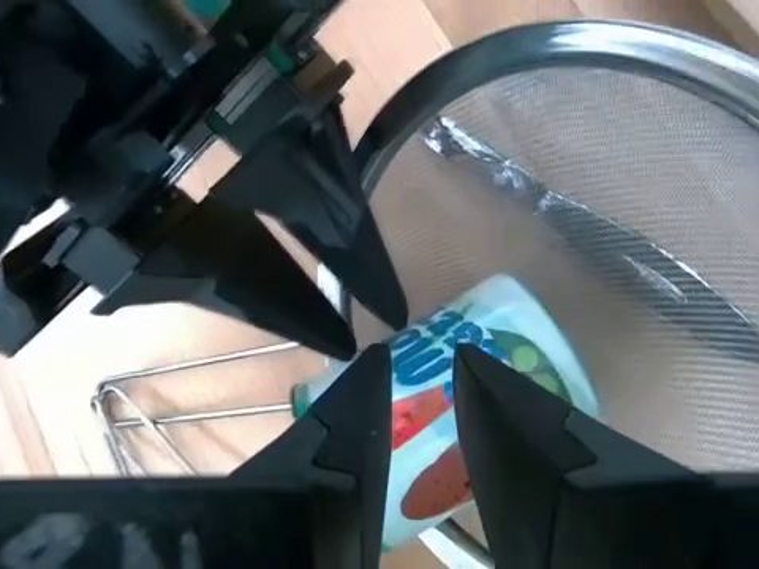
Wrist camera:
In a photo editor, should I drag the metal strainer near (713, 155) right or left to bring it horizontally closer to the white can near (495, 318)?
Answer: left
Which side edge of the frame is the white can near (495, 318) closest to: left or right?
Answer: right
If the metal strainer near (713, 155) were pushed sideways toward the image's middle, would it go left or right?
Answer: left
